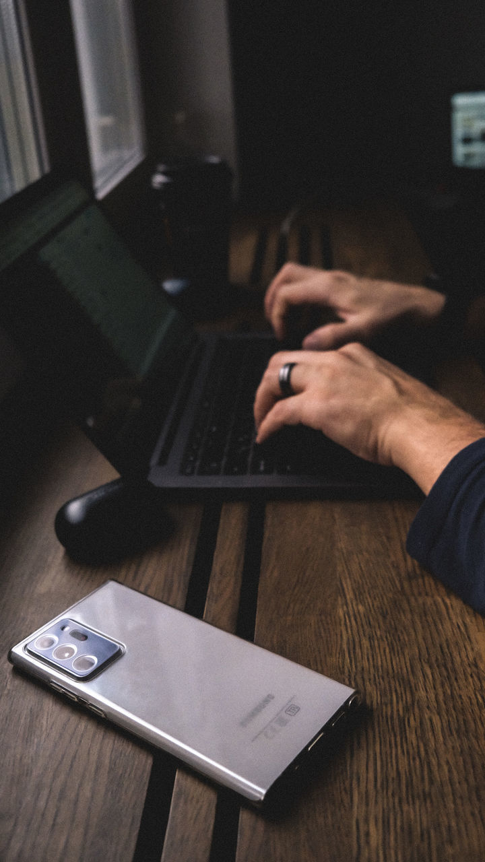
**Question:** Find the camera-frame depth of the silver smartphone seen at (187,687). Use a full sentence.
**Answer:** In camera coordinates, the silver smartphone seen at (187,687) has a depth of 49.8 cm.

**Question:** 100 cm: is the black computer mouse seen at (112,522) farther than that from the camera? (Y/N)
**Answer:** N

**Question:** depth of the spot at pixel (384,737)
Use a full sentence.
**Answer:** Along the camera's viewing axis, the spot at pixel (384,737) is 48.8 cm out.

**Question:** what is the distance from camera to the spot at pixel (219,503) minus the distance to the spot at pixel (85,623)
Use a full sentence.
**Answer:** Subtracting the depth of the spot at pixel (85,623) from that of the spot at pixel (219,503) gives 10.8 cm.

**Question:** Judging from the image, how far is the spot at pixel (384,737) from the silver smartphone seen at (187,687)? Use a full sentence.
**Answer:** The real-world distance between the spot at pixel (384,737) and the silver smartphone seen at (187,687) is approximately 9.8 cm.

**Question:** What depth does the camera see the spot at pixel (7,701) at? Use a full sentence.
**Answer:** Looking through the camera, the spot at pixel (7,701) is about 51.1 cm away.

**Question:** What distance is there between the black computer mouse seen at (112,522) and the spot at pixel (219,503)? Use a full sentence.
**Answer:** The segment joining the black computer mouse seen at (112,522) and the spot at pixel (219,503) has a length of 7.9 cm.

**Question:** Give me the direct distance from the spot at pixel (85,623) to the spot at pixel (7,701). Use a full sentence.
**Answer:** Going straight from the spot at pixel (85,623) to the spot at pixel (7,701) covers 5.5 cm.

